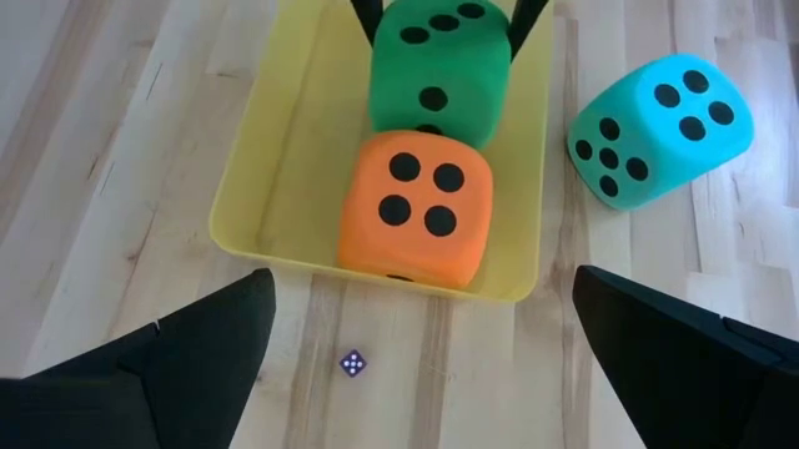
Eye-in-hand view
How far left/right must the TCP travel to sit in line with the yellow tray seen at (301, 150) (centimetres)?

left: 8.2

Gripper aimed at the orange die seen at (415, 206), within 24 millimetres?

Yes

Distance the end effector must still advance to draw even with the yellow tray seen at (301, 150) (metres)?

0.216

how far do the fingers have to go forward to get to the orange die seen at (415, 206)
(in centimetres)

11.4

